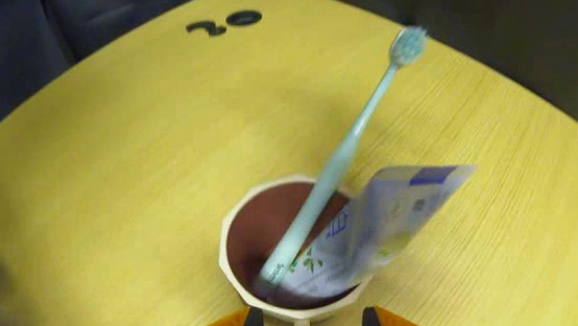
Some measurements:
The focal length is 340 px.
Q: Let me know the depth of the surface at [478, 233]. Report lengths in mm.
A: The camera is 250 mm from the surface at [478, 233].
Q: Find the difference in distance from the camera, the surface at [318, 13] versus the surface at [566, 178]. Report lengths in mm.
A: Something like 193 mm.
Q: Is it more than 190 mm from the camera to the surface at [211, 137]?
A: yes
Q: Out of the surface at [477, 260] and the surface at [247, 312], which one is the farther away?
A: Farther: the surface at [477, 260]
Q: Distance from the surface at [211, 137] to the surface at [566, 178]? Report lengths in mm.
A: About 384 mm apart.
